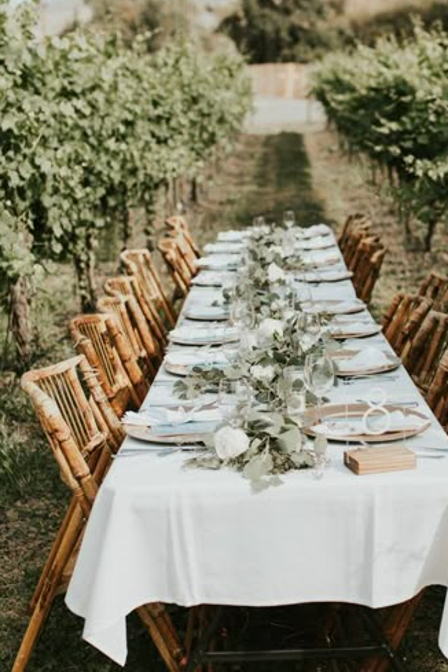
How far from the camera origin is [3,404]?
16.4 ft

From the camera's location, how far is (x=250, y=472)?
224cm

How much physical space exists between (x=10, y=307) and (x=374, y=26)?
1746 inches

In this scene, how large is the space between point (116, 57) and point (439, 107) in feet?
8.39

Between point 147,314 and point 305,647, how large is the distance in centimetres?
233

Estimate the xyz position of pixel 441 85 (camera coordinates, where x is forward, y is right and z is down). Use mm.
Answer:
(6058, 1504, -1727)

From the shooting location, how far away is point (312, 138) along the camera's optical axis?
84.6ft

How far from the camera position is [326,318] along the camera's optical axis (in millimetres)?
3662

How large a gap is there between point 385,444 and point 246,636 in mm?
944

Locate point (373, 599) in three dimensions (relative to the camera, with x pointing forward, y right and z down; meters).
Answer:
(2.30, 0.39, 0.70)

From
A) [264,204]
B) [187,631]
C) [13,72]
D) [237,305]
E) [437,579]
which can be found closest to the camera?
[437,579]

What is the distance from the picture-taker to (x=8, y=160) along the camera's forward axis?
16.2 ft

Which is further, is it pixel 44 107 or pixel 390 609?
pixel 44 107

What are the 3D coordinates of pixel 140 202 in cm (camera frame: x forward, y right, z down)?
(879, -82, -132)

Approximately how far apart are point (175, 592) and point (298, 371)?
904 mm

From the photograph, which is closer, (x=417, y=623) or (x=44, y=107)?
(x=417, y=623)

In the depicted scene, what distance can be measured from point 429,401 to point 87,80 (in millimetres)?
4007

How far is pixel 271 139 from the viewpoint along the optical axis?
25337mm

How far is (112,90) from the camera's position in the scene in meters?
6.84

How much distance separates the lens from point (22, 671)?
2.67 metres

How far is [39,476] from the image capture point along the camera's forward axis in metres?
4.24

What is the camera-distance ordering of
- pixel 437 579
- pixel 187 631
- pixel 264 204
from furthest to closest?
pixel 264 204
pixel 187 631
pixel 437 579

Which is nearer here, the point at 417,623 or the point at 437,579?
the point at 437,579
